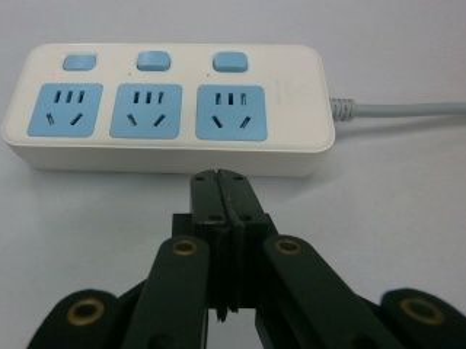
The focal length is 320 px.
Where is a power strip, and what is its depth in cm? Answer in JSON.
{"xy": [168, 108], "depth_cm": 16.0}
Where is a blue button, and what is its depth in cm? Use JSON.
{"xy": [230, 61], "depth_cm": 16.9}
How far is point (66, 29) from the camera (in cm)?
23.1
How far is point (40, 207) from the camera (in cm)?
17.0
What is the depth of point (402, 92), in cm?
19.8
